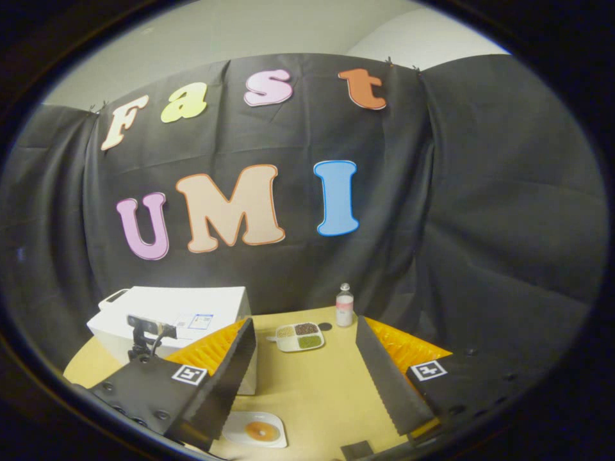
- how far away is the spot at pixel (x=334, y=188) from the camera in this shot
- Depth: 27.9 inches.
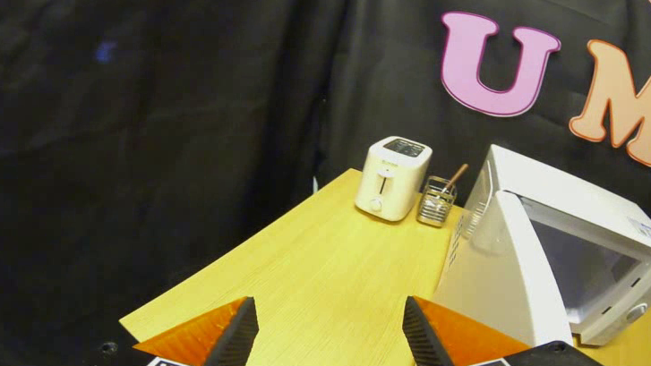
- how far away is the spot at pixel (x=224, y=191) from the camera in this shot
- Depth: 22.1 inches.
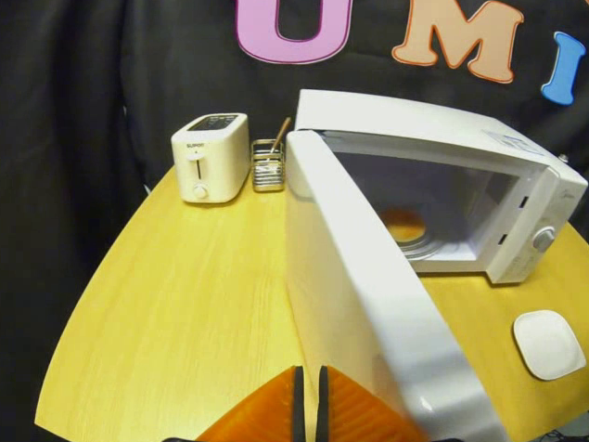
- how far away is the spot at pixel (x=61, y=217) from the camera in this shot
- Depth: 17.5 inches.
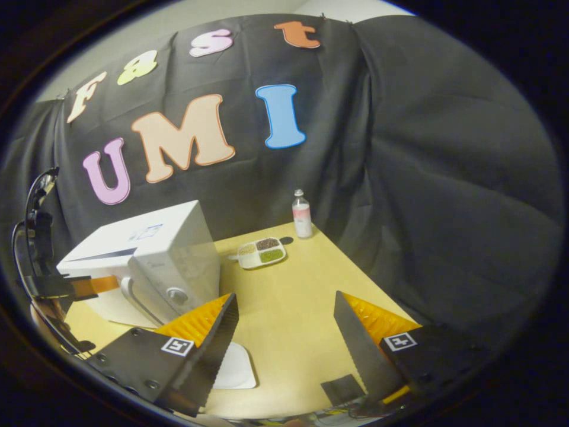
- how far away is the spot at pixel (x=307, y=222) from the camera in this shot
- Depth: 24.5 inches.
